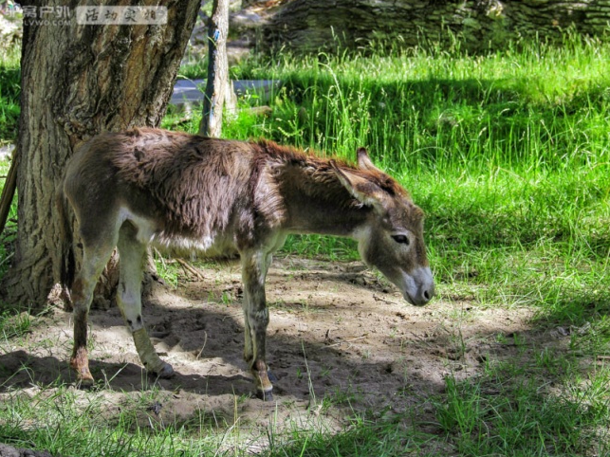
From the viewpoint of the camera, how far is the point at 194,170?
4.50 m

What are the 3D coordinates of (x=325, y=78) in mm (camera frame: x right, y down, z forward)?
(261, -1876, 9274)

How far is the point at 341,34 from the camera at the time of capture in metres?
11.8

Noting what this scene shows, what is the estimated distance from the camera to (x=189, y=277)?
6.20 metres

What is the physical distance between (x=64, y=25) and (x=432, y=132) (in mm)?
4475

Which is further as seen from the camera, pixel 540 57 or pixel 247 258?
pixel 540 57

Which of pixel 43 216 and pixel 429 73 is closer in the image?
pixel 43 216

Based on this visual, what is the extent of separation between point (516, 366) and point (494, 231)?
2.07 meters

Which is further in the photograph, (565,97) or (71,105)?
(565,97)

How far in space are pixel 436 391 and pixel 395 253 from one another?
868mm

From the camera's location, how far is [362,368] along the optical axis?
480cm

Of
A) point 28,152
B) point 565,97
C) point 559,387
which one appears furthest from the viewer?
point 565,97

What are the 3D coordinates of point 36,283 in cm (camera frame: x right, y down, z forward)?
(-196, 41, 548)

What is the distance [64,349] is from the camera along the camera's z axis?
4.98 meters

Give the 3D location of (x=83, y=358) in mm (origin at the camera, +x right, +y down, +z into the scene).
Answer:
(-1340, 791, 4534)

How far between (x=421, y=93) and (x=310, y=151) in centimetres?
445

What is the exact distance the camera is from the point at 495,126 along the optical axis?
26.4 ft

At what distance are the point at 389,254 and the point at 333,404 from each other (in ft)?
3.14

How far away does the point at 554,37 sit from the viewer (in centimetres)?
1038

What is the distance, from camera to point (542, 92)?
844cm

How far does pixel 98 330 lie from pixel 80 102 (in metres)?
1.56

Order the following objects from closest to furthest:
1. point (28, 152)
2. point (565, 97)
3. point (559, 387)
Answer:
1. point (559, 387)
2. point (28, 152)
3. point (565, 97)

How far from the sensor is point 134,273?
474 cm
